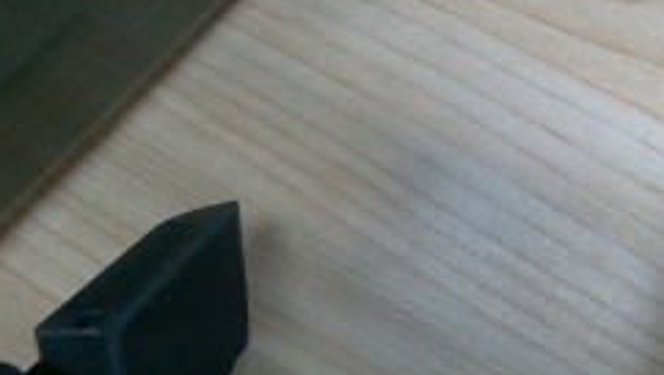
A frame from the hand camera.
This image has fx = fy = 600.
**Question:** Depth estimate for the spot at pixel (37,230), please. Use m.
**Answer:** 0.119 metres

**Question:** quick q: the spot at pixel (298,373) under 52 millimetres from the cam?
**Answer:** no

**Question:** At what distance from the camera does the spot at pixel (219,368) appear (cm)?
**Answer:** 8.5 centimetres

